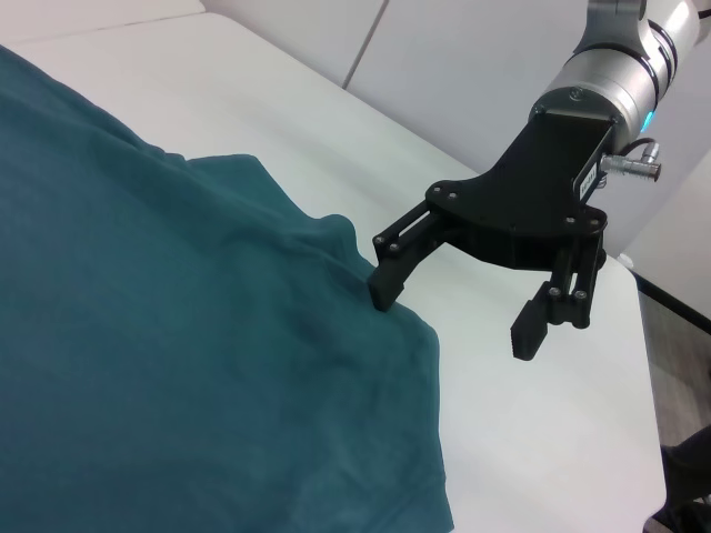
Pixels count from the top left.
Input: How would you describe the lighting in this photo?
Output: Bright and fairly even, with soft shadows
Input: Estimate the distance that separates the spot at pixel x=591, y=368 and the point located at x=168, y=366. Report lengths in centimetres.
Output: approximately 36.0 centimetres
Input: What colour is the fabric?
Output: The fabric is a dark teal, or blue-green.
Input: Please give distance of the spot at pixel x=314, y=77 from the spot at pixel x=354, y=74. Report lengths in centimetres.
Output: approximately 5.3 centimetres
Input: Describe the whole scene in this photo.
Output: A black two-fingered robot gripper on a silver arm hovers over a white surface. A large piece of fabric with soft wrinkles covers much of the surface on the left. Behind it is a pale wall with a dark seam, and a bit of floor shows at the right.
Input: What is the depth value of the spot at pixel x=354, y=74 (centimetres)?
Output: approximately 82.1 centimetres
